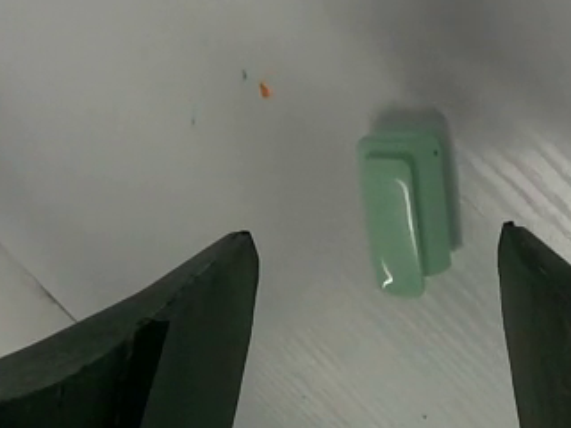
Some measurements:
Measured from the camera, the mint eraser at (407, 209) is 187 millimetres away.
The camera is separated from pixel (509, 332) by 134 millimetres.
In this image, the depth of pixel (405, 321) is roughly 219 millimetres.
Pixel (143, 332) is at a depth of 96 millimetres.
The depth at pixel (72, 205) is 276 millimetres.
